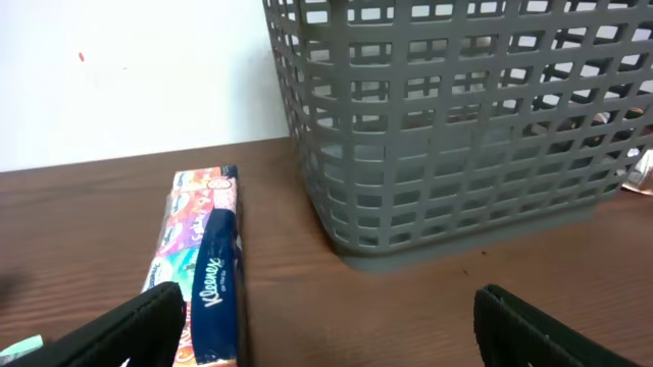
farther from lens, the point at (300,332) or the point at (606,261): the point at (606,261)
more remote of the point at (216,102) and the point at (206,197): the point at (216,102)
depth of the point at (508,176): 0.292 meters
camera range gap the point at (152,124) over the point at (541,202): 0.242 meters
